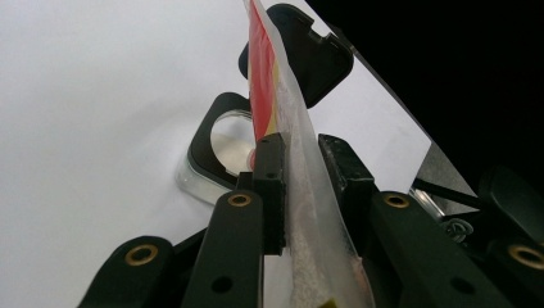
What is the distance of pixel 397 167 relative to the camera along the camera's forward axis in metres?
0.409

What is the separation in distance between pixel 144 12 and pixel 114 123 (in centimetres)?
14.1

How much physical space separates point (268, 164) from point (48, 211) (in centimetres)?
22.3

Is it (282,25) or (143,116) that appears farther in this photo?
(143,116)

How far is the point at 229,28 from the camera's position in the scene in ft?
1.169

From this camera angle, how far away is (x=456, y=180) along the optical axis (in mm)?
1433

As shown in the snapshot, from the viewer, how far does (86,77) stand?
263mm

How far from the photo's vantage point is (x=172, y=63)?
307mm

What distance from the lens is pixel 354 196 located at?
0.260 ft

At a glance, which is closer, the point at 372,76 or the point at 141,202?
the point at 141,202

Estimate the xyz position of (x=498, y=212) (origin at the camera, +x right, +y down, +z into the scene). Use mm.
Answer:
(284, 73, 346)

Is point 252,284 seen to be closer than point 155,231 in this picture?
Yes

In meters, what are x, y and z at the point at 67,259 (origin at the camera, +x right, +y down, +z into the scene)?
(-0.159, 0.082, 0.214)

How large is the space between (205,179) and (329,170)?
142 millimetres

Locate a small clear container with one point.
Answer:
(221, 150)

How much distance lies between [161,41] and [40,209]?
201 mm

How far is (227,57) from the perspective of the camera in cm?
34.2

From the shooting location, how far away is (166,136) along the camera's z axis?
27.8cm
